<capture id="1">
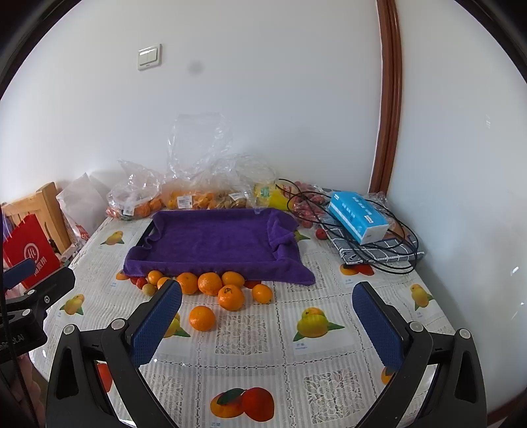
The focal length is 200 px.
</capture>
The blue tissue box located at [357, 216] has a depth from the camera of 44 cm.
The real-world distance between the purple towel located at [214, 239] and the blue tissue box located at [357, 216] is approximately 34 cm.
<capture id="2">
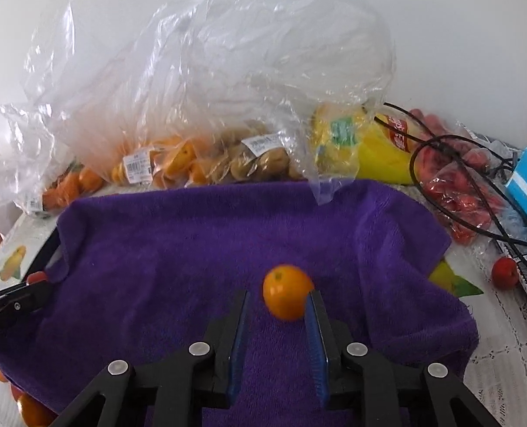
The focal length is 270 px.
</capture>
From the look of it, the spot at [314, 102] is 20 cm from the camera.
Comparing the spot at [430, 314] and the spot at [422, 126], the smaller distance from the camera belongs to the spot at [430, 314].
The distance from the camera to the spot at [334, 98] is 19 cm.
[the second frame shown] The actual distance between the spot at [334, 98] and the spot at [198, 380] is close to 20 cm.
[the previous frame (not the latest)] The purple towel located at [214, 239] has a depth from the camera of 47 cm.
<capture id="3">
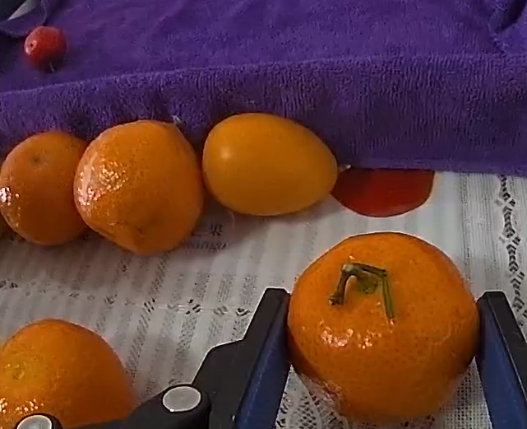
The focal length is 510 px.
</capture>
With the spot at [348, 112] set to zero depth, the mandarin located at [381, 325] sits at -6 cm.
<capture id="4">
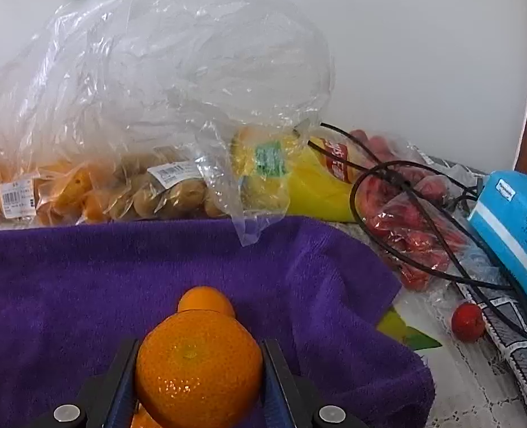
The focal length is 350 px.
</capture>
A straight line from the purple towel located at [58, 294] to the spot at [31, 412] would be 10 cm long.
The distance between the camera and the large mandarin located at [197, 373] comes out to 9 cm.
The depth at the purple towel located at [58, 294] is 21 cm.
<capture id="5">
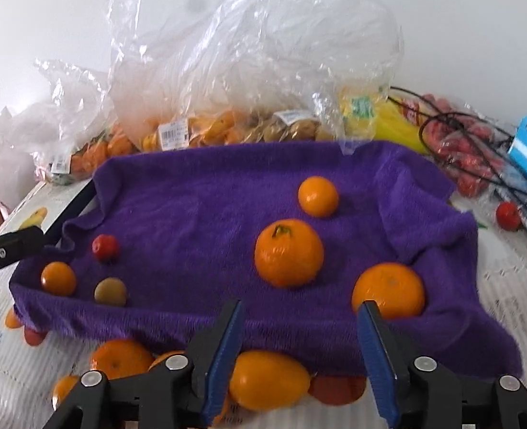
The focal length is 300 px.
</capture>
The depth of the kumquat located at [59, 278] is 19 cm.
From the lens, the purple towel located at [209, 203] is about 28 cm away.
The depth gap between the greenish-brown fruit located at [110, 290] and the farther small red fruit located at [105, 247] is 4 cm.
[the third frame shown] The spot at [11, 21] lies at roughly 30 cm from the camera.
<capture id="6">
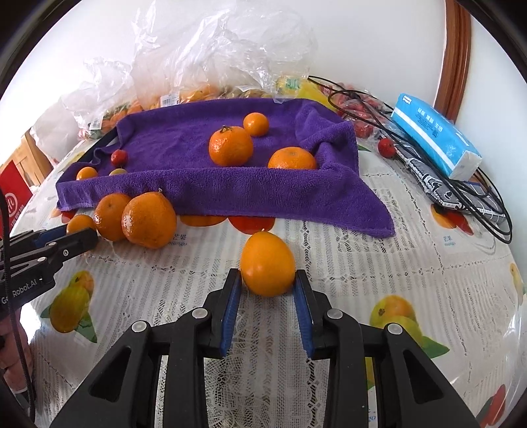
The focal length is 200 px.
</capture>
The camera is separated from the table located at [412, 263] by 13 cm.
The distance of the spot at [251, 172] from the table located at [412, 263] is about 14 cm.
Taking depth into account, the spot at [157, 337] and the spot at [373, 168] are 25 cm apart.
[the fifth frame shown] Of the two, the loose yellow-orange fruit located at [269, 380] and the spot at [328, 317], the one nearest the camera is the loose yellow-orange fruit located at [269, 380].
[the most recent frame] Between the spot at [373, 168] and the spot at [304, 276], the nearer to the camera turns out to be the spot at [304, 276].
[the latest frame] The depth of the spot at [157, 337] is 6 cm.
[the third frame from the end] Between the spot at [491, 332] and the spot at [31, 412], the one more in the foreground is the spot at [31, 412].
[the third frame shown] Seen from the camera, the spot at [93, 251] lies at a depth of 18 cm.
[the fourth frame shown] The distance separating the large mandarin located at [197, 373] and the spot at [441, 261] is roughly 21 cm.
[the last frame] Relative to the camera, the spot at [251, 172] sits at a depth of 14 cm.
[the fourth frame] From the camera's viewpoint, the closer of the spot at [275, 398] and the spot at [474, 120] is the spot at [275, 398].
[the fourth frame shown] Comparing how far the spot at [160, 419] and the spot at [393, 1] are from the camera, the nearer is the spot at [160, 419].
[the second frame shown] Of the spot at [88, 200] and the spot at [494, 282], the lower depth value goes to the spot at [494, 282].
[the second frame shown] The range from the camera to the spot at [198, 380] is 6 cm.
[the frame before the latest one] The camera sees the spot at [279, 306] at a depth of 18 cm.
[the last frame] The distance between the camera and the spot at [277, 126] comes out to 26 cm.
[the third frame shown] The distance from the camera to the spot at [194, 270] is 16 cm.
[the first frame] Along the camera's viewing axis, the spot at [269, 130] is 59 cm out.
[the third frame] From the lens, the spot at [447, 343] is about 9 cm away.
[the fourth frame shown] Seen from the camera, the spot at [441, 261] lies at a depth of 23 cm.
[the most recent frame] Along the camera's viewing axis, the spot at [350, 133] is 16 cm out.
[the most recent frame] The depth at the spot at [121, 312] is 10 cm.
